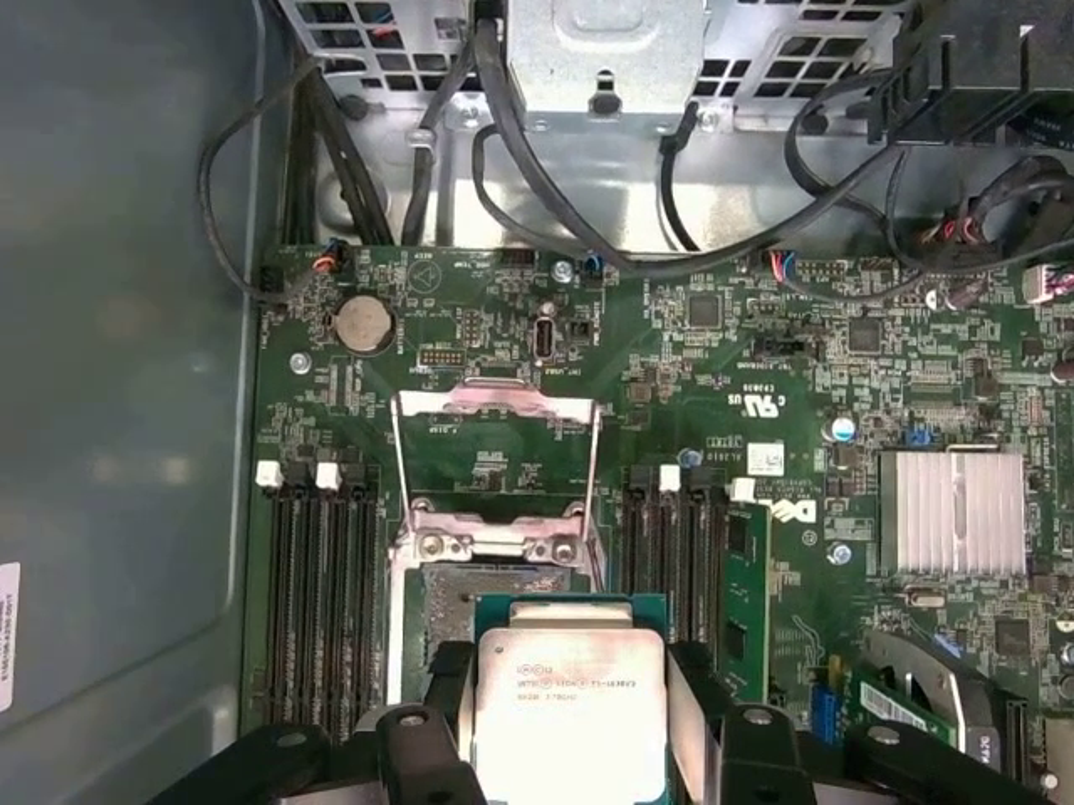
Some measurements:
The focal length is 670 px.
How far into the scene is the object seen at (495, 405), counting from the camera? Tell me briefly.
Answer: Depth: 24.0 cm.
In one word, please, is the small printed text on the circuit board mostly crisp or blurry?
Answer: Blurry
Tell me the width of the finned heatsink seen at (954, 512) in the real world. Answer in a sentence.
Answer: My estimate is 4.6 cm.
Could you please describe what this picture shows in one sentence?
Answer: A black gripper holds a processor over an open CPU socket on a green motherboard, with memory slots, cables and a silver heatsink around it inside a metal computer case.
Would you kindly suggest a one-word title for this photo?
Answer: Installation
